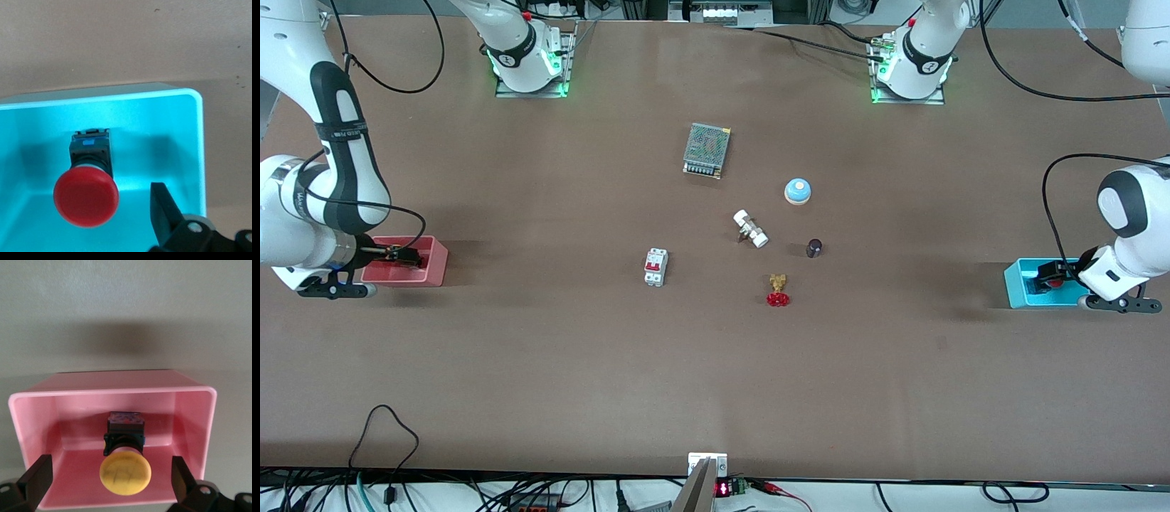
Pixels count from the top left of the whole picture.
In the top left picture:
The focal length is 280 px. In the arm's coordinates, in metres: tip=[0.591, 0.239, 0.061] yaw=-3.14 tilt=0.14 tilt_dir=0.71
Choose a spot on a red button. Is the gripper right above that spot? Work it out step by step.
Red button: pixel (86, 197)
Where the gripper would land: (71, 190)
Gap right in the image ≈ 0.011 m
Gap up in the image ≈ 0.002 m
Image right, in the arm's axes = (cos(yaw), sin(yaw)) = (cos(-3.14), sin(-3.14)) = (-1.000, -0.002)
Image up, in the arm's axes = (-sin(yaw), cos(yaw)) = (0.002, -1.000)
Move = gap right * image right + gap up * image up = 0.011 * (-1.000, -0.002) + 0.002 * (0.002, -1.000) = (-0.011, -0.002) m
Target = tip + move = (0.591, 0.239) + (-0.011, -0.002) = (0.580, 0.237) m
Length of the move = sqrt((-0.011)^2 + (-0.002)^2) = 0.011 m
Lined up (within 0.02 m)? 0.011 < 0.02, so yes
